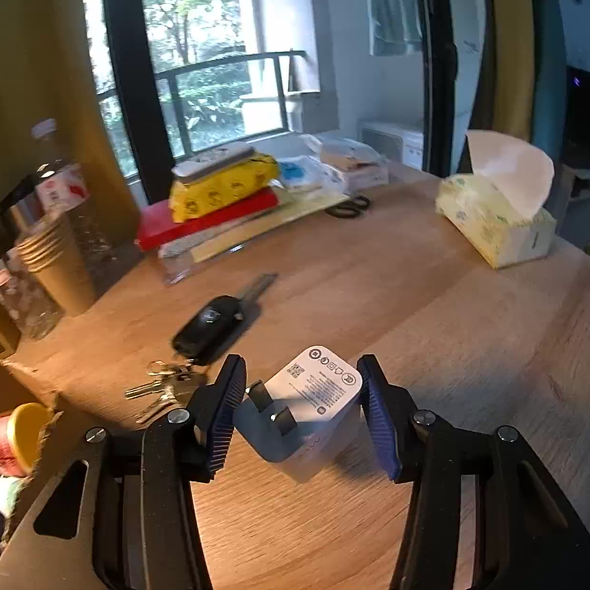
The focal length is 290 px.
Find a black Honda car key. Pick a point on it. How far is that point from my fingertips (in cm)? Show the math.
Where the fingertips would meet: at (303, 364), depth ~ 12.9 cm
Black Honda car key: at (211, 328), depth ~ 21.9 cm
Ahead = object depth - fingertip depth = 21.9 - 12.9 = 9.0 cm
Right of the fingertips ~ -7.1 cm
Down from the fingertips ~ -0.2 cm
Distance = sqrt(ahead**2 + right**2 + down**2) = sqrt(9.0**2 + (-7.1)**2 + (-0.2)**2) = 11.5 cm
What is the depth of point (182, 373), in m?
0.20
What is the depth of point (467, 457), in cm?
6.1
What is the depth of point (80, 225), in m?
0.28
